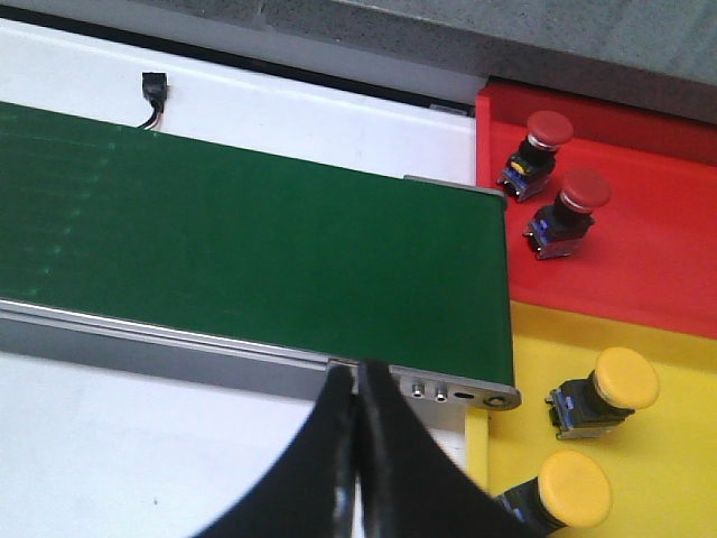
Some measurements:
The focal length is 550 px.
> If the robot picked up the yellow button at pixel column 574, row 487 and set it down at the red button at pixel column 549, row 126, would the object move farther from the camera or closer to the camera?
farther
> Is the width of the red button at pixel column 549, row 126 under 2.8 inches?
yes
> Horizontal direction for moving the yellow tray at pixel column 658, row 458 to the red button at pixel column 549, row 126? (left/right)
left
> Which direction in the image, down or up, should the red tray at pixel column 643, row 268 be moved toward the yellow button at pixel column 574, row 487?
down
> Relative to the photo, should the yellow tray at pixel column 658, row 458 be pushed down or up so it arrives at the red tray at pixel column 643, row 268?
up
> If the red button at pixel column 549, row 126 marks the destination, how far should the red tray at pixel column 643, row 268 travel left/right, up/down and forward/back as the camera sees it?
3.4 inches to the left, 4.5 inches up, 1.0 inches back
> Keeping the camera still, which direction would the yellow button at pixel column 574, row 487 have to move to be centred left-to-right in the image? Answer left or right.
left
